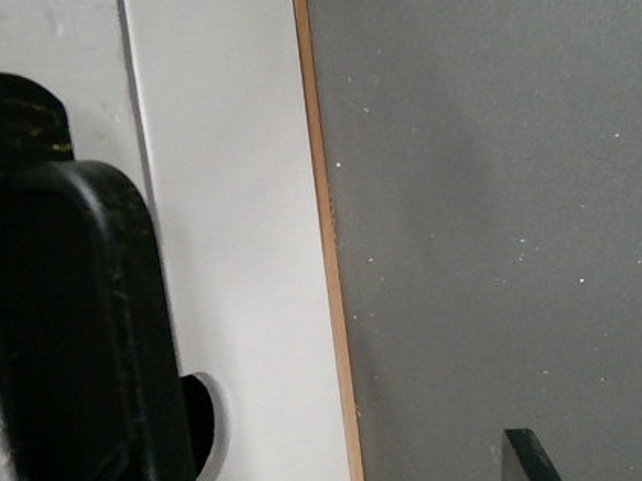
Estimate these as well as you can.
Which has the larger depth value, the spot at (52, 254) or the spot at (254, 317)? The spot at (254, 317).
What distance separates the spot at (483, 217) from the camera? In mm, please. 251 mm.
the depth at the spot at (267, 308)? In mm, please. 226 mm.
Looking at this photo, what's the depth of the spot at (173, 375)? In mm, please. 136 mm.
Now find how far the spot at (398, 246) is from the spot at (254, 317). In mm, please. 85 mm.
